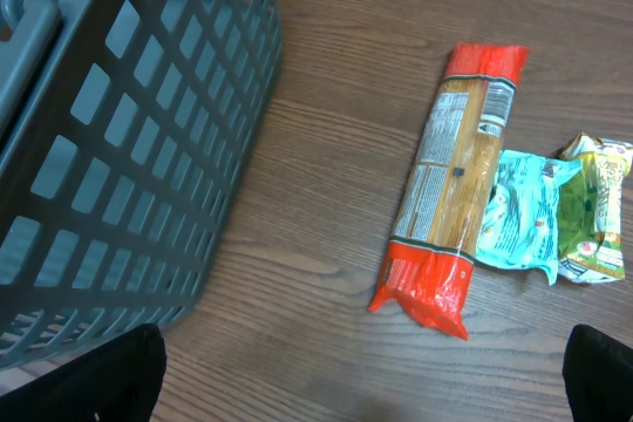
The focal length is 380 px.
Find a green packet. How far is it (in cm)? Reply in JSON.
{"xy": [592, 263], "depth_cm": 31.4}
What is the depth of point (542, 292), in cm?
35.5
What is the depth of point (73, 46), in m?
0.15
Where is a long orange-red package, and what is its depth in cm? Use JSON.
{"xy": [428, 265], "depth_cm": 32.5}
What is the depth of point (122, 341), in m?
0.08
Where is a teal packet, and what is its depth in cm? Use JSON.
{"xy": [516, 244], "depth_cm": 33.7}
